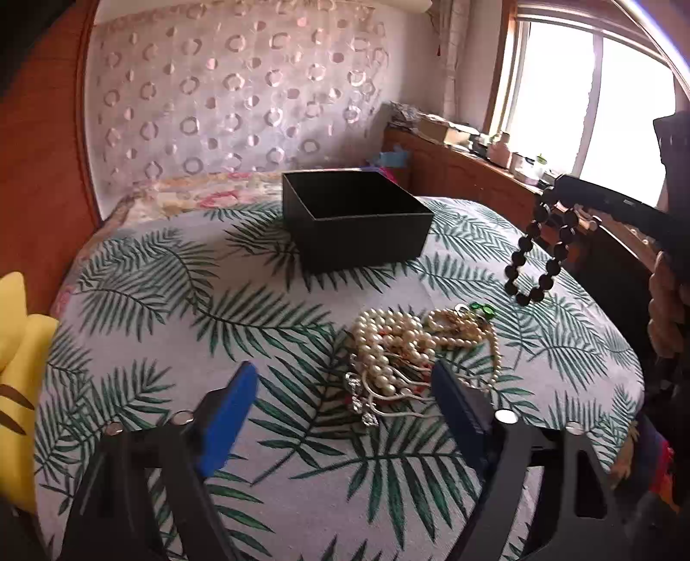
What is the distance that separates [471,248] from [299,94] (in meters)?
1.95

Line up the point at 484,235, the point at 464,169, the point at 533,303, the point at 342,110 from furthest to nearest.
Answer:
the point at 342,110
the point at 464,169
the point at 484,235
the point at 533,303

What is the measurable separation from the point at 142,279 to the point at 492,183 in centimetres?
159.4

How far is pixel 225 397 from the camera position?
0.08 m

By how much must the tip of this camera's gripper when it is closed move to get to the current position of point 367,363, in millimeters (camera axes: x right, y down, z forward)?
(14, 8, 29)

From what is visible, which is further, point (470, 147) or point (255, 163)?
point (255, 163)

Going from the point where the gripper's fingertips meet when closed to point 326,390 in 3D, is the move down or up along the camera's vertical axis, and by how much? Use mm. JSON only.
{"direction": "down", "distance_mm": 27}

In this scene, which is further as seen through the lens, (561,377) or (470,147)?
(470,147)

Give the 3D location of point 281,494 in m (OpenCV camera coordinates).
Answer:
(-0.033, 0.106, 0.108)

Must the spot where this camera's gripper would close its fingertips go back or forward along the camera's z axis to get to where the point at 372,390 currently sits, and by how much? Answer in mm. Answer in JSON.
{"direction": "forward", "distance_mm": 23}

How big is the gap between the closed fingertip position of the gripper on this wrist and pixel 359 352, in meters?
0.04

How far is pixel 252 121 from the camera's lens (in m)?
1.57

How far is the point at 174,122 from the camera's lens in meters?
1.31

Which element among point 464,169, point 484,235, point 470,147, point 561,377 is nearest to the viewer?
point 561,377

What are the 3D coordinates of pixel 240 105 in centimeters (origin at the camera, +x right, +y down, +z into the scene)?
(-74.8, -135.6, 145.1)

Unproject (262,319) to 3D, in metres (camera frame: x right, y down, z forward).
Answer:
(-0.063, 0.020, 0.196)

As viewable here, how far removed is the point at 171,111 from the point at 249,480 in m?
2.14

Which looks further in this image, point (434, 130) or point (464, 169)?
point (434, 130)

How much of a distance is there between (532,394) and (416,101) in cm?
252.5

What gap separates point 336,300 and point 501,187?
56.74 inches

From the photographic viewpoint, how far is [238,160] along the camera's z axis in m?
1.74

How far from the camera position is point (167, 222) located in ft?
0.96

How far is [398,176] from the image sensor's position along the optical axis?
181.0 cm

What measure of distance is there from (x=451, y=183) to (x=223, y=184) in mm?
1362

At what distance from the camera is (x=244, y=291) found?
215mm

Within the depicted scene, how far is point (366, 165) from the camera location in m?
1.99

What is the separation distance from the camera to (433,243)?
1.037ft
